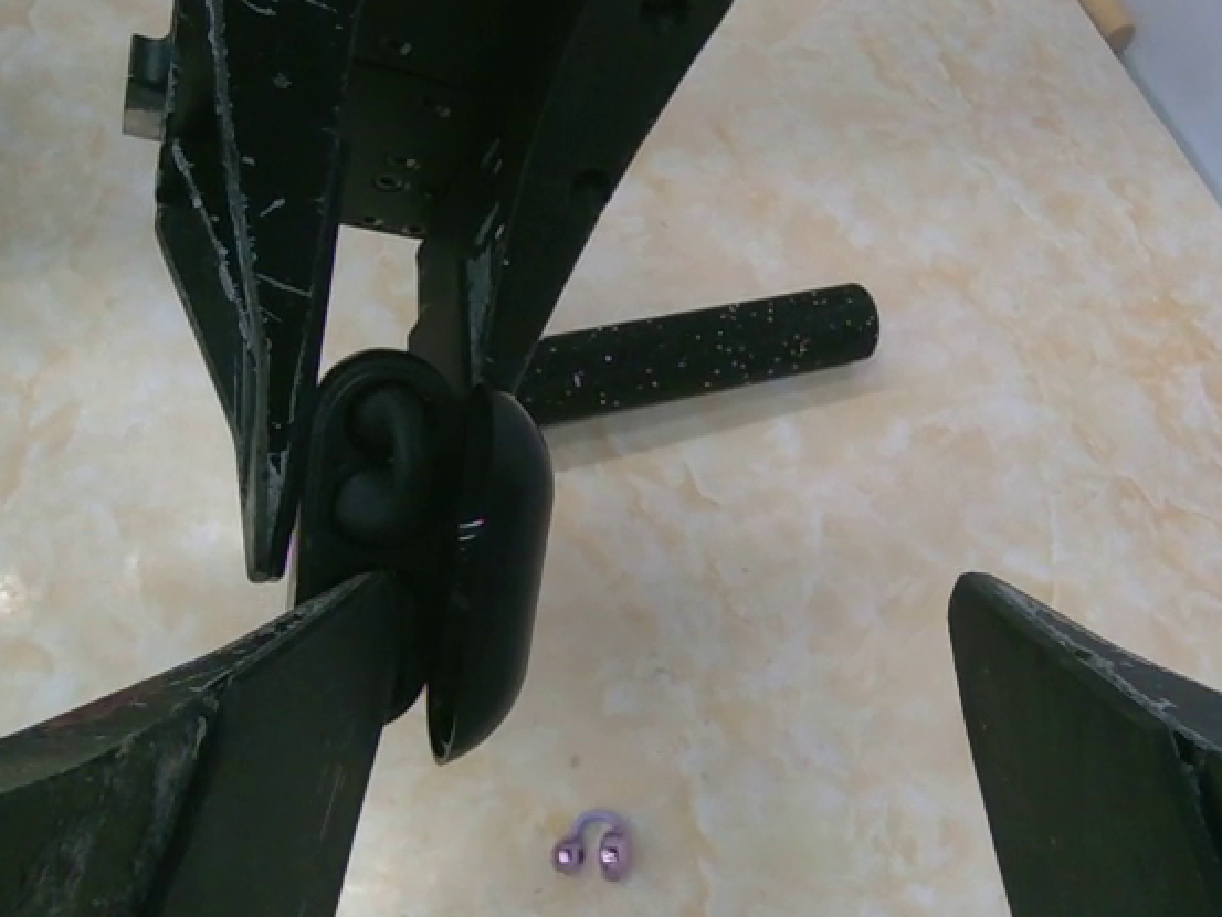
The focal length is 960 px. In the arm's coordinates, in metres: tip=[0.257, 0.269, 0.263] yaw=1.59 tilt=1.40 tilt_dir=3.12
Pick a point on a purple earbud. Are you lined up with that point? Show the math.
Purple earbud: pixel (617, 847)
Spot straight below the gripper: (545, 843)
Gap right in the picture: about 0.026 m
Gap up in the picture: about -0.002 m
Picture right, in the arm's axes = (cos(yaw), sin(yaw)) = (cos(1.59), sin(1.59)) = (-0.019, 1.000)
Picture up, in the arm's axes = (-sin(yaw), cos(yaw)) = (-1.000, -0.019)
Move = gap right * picture right + gap up * picture up = 0.026 * (-0.019, 1.000) + (-0.002) * (-1.000, -0.019) = (0.002, 0.026) m
Goal = tip + move = (0.257, 0.269) + (0.002, 0.026) = (0.259, 0.295) m
Distance to move = sqrt(0.002^2 + 0.026^2) = 0.026 m
Lined up (within 0.02 m)? 0.026 >= 0.02, so no
